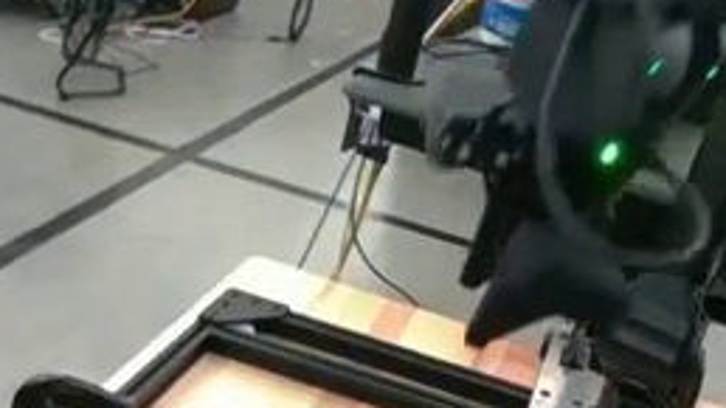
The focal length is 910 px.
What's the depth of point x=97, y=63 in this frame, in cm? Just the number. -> 390.1
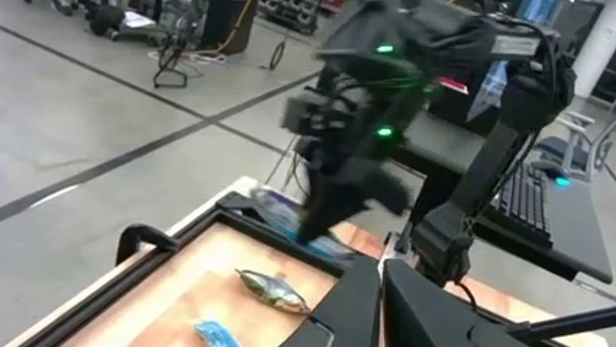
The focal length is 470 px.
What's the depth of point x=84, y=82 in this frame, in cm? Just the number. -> 322.6
